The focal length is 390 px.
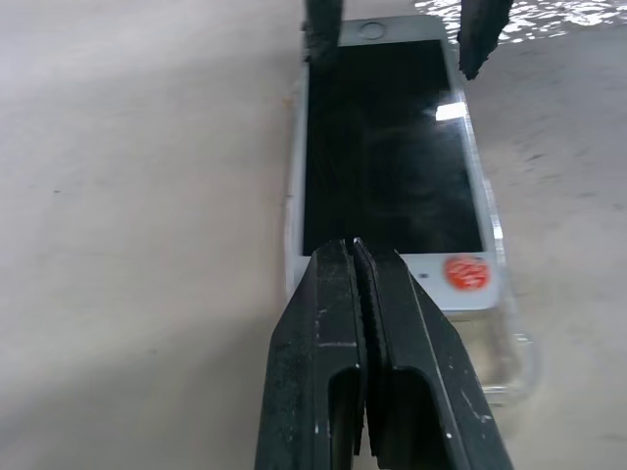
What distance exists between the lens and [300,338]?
0.06 metres

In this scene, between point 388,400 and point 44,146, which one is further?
point 44,146

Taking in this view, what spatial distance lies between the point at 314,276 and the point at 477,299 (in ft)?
0.14

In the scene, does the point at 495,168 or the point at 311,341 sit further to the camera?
the point at 495,168

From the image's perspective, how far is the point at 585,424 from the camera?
0.08 meters

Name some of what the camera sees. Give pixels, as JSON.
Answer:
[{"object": "clear plastic phone case", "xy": [509, 362]}]

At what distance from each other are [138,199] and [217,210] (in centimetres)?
2.8

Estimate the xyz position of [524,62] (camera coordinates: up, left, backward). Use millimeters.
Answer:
(68, -82, -148)

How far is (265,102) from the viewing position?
0.15 m

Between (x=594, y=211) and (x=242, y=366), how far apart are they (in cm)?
10.6

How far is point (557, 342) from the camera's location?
90 mm

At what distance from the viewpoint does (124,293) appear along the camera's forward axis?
0.11 m

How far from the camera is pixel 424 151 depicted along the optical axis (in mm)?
121

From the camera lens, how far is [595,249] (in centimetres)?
10.3

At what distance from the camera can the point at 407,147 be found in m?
0.12

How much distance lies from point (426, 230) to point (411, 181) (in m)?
0.02

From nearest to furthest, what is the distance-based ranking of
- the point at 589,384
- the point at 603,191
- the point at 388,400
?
the point at 388,400 → the point at 589,384 → the point at 603,191

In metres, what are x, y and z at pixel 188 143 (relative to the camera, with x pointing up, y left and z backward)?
(0.033, 0.044, -0.137)
